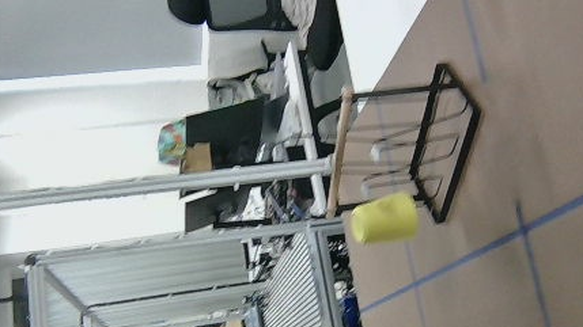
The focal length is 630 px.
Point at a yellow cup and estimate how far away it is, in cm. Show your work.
Location: (390, 217)
Opposite edges: (350, 222), (416, 214)
Apparent span = √((416 − 350)² + (222 − 214)²) = 66 px
Real span ≈ 10.1 cm
Depth = focal length × real span ÷ apparent span = 630 × 10.1 ÷ 66 = 96.4 cm
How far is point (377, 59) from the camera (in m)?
1.526
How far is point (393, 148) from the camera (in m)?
1.208
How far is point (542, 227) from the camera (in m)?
0.763
